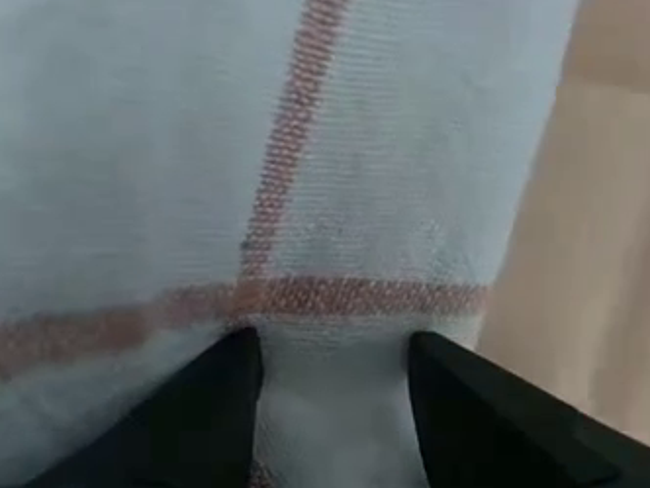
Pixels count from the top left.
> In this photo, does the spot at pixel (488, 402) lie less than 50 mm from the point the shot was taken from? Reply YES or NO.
NO
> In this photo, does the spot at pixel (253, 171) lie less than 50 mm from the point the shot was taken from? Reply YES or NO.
NO
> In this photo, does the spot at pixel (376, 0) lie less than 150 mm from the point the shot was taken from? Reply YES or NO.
YES
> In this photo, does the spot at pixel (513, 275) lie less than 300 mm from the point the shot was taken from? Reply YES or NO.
YES
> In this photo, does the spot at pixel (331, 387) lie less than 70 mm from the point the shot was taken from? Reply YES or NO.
NO
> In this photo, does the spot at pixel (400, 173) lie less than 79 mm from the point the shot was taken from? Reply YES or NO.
NO
